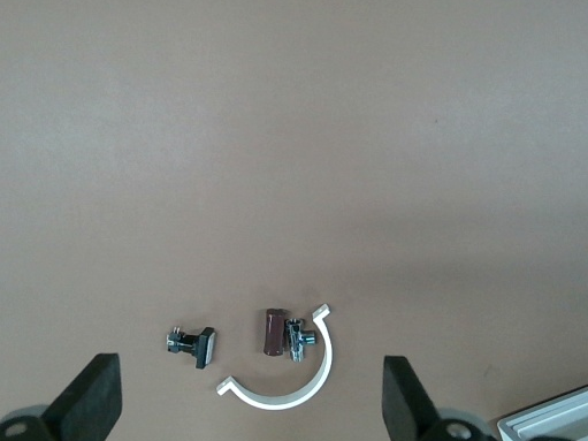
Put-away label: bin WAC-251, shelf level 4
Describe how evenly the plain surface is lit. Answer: Fairly evenly, with soft shading
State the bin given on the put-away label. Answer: The bin on the label is WAC-251.
What is the Euclidean distance between the curved white plastic clip at (276,403) and the surface at (155,104) (centimetres)? No need to be exact. Format: JSON Answer: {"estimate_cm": 46}
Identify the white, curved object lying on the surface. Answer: A C-shaped piece with squared ends, possibly a handle
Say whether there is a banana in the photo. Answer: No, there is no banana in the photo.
